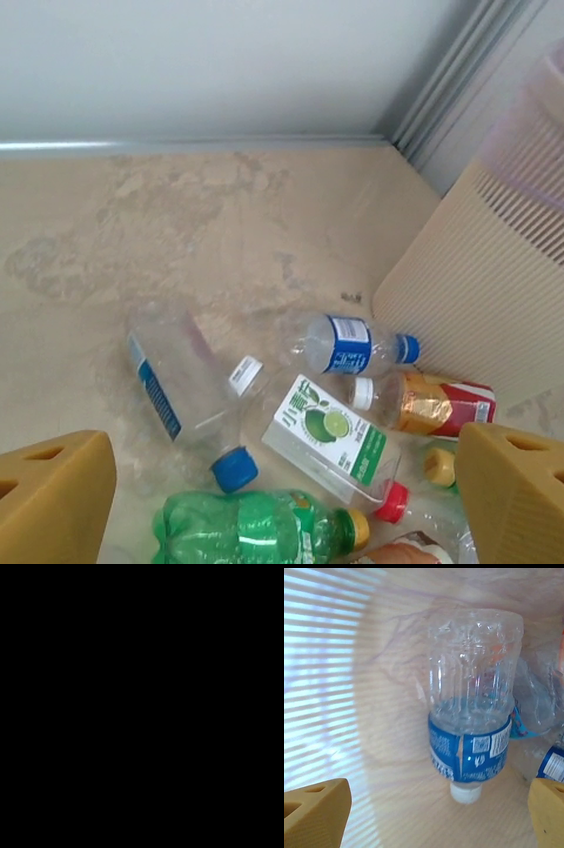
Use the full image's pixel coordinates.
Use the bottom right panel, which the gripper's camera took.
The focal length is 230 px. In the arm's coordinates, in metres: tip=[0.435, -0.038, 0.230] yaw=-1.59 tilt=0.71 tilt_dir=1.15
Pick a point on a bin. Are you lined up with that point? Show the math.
Bin: pixel (311, 684)
Where the gripper would land, going straight down: (530, 724)
Offset right in the picture ≈ -0.071 m
Offset up in the picture ≈ 0.040 m
Picture right, in the arm's axes = (cos(yaw), sin(yaw)) = (cos(-1.59), sin(-1.59)) = (-0.019, -1.000)
Picture up, in the arm's axes = (-sin(yaw), cos(yaw)) = (1.000, -0.019)
Move = offset right · picture right + offset up · picture up = -0.071 · (-0.019, -1.000) + 0.040 · (1.000, -0.019) = (0.041, 0.070) m
New position = tip + move = (0.435, -0.038) + (0.041, 0.070) = (0.476, 0.032) m
Length of the move = √(0.041² + 0.070²) = 0.081 m
Lined up (within 0.02 m)? 0.081 ≥ 0.02, so no
